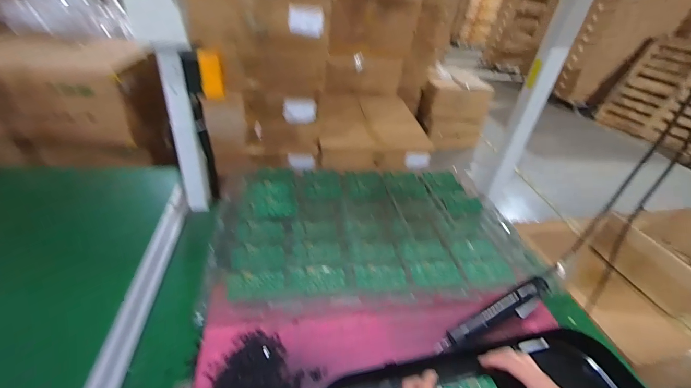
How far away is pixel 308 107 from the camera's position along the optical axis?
1219mm

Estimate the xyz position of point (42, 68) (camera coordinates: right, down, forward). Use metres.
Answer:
(-0.830, -0.345, 0.891)

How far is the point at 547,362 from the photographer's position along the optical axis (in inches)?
21.21

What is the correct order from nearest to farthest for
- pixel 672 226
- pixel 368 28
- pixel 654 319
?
pixel 654 319
pixel 672 226
pixel 368 28

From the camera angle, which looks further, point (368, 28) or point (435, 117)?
point (435, 117)

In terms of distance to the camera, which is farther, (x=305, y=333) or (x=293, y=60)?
(x=293, y=60)

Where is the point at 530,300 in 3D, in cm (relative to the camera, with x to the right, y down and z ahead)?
(31.7, 18.3, 55.8)

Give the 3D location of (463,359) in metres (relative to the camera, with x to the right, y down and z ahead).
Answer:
(0.184, 0.259, 0.509)

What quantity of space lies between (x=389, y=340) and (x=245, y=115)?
950mm

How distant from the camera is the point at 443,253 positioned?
2.233ft

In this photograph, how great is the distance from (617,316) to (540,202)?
5.067 feet

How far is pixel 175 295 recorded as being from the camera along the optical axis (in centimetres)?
59.5

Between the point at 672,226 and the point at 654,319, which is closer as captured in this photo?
the point at 654,319

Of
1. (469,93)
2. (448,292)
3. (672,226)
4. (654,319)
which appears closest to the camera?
(448,292)

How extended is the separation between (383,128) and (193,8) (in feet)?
3.118

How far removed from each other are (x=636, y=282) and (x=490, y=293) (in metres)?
0.763

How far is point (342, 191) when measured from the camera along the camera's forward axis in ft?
2.702

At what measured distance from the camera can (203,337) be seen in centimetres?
50.4

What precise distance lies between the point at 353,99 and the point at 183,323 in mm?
1366

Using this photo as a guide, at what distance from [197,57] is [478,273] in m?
0.662

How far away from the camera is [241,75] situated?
1091 millimetres

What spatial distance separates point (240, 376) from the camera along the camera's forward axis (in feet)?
1.533

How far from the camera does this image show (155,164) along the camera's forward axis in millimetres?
1294
